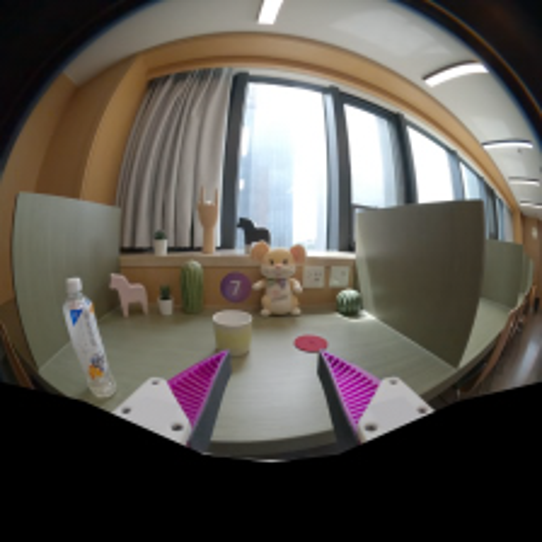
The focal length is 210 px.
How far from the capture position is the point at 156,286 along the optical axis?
753 mm

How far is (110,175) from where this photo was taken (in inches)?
33.21

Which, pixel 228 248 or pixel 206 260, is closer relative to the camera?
pixel 206 260

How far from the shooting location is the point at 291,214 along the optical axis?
56.67 inches

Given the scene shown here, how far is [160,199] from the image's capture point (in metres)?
0.943

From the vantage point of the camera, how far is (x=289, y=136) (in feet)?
4.391

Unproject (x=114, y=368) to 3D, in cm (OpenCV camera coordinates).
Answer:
(-34.5, 21.7, 32.6)

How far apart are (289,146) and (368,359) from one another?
1.448 metres

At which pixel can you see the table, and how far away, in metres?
[267,368], 0.417 metres

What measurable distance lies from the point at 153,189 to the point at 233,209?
0.499 meters

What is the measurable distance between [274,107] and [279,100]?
9.9 cm

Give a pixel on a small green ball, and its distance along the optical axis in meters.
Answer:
(347,303), 0.730 meters

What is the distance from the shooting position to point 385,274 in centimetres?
63.9

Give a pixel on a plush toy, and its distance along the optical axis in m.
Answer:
[279,279], 0.728 m

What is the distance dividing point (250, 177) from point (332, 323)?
1.096 m

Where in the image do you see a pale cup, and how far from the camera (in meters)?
[233,335], 0.445 meters

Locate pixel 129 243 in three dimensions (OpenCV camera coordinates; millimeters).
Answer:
(-732, -140, 904)

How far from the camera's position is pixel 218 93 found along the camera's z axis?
0.974m

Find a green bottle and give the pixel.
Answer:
(194, 286)

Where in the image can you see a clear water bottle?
(88,337)

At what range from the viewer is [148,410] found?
2.59 inches

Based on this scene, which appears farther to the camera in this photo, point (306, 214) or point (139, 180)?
point (306, 214)

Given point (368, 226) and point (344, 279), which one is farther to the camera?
point (344, 279)
